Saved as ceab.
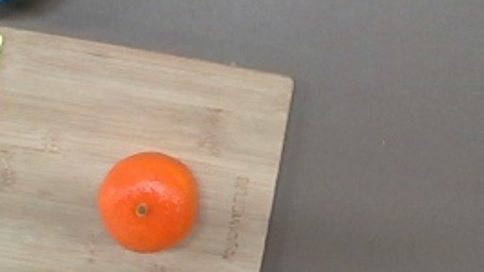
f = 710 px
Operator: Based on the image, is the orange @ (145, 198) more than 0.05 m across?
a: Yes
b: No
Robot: a: Yes
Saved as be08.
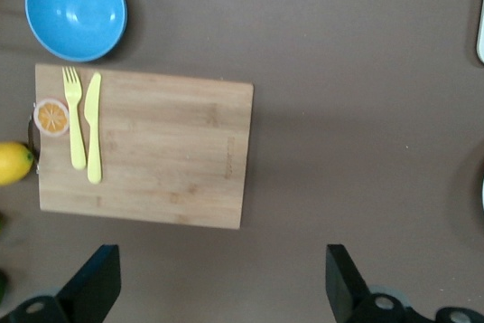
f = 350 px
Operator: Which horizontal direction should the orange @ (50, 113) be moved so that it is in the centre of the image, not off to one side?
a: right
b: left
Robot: a: right
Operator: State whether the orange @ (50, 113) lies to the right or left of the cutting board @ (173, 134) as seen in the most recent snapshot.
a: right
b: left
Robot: b: left
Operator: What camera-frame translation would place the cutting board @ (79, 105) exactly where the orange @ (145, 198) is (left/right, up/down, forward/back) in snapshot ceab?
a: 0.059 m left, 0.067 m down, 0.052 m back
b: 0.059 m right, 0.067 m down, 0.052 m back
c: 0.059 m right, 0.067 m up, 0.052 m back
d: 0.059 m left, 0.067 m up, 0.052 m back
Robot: b: 0.059 m right, 0.067 m down, 0.052 m back
